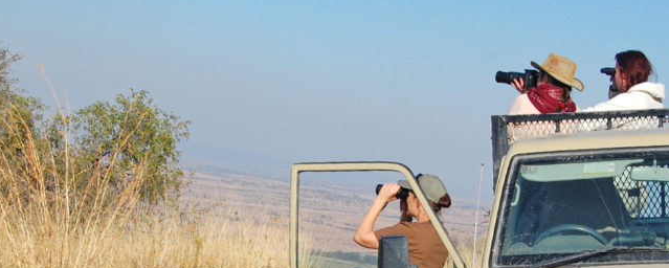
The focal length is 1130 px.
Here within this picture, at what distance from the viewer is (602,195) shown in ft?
15.7

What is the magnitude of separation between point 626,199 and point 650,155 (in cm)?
22

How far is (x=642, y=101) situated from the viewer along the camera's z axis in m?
6.39

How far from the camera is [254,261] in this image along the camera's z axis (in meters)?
10.9

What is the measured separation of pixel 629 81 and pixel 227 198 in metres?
8.31

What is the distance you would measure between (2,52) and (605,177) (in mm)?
16437

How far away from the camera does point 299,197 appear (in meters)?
5.24

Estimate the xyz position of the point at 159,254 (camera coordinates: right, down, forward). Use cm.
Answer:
(-152, 105, 988)

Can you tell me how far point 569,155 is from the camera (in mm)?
4841

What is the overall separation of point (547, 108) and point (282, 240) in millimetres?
5689

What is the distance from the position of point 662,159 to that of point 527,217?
635 millimetres

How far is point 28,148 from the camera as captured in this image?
262 inches

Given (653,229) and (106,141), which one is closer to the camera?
(653,229)

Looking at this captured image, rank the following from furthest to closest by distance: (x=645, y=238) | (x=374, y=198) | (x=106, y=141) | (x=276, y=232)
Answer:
(x=106, y=141)
(x=276, y=232)
(x=374, y=198)
(x=645, y=238)

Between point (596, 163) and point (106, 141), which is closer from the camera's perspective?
point (596, 163)

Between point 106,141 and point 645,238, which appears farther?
point 106,141

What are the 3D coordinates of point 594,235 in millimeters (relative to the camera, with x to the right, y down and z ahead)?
(1080, 420, 4630)

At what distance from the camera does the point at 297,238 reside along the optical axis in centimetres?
524

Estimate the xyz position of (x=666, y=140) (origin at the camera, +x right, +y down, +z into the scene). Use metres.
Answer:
(1.42, 0.03, 4.75)

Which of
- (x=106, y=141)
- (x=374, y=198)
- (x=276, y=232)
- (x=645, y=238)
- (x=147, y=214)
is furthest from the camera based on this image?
(x=106, y=141)

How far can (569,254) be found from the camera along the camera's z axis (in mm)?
4514

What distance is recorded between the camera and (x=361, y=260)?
22.0 feet

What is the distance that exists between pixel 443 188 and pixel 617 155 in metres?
1.50
